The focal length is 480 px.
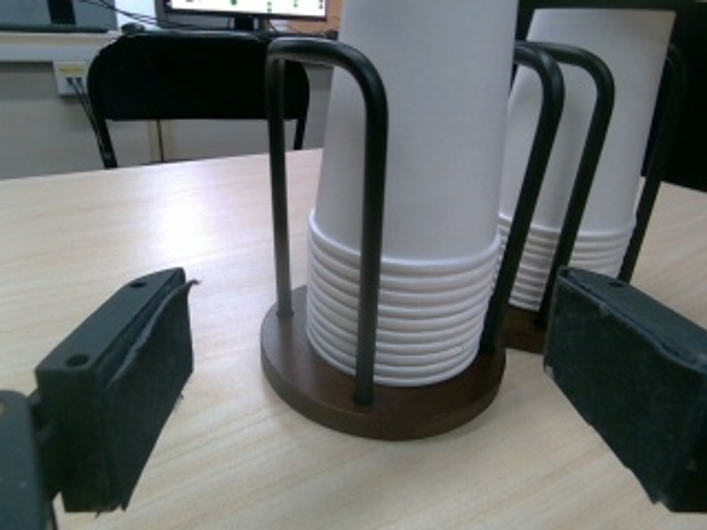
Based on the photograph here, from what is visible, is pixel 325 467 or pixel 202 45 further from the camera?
pixel 202 45

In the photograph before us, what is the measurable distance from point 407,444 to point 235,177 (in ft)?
1.125

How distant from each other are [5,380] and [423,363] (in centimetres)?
16.9

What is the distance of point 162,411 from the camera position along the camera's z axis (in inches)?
3.12

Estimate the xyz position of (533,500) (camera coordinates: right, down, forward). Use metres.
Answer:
(0.058, 0.076, 0.159)

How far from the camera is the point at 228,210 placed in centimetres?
37.4

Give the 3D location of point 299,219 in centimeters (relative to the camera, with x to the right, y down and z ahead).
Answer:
(-4.2, -3.5, 36.8)

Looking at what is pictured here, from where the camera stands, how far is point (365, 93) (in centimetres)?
13.1

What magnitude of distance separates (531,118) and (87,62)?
4.586ft

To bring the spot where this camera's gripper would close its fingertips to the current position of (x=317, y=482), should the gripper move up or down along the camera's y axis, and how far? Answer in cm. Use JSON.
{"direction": "down", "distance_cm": 6.5}

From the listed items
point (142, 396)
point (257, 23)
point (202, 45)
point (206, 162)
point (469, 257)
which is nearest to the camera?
point (142, 396)

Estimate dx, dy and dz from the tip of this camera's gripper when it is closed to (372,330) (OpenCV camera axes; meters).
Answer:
(0.004, 0.015, 0.050)

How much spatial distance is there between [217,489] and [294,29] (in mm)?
2046

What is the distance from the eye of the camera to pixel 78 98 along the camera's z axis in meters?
1.283

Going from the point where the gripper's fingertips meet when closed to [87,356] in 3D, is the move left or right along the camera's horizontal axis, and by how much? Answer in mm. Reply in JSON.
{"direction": "left", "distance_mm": 38}

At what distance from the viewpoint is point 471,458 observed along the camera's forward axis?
0.172 meters

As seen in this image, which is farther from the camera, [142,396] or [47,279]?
[47,279]

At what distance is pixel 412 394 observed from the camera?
7.22 inches

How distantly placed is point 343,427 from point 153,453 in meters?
0.068

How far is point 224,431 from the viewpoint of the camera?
17.3 centimetres

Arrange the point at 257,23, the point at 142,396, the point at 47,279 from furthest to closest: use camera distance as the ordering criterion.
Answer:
1. the point at 257,23
2. the point at 47,279
3. the point at 142,396

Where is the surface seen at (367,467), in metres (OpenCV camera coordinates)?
(0.005, 0.069, 0.165)

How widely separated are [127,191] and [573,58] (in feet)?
1.154

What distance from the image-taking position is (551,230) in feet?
0.731

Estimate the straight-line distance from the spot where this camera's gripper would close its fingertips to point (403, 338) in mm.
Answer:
67

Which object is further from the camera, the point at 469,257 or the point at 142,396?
the point at 469,257

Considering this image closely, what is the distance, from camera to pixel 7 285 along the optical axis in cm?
25.0
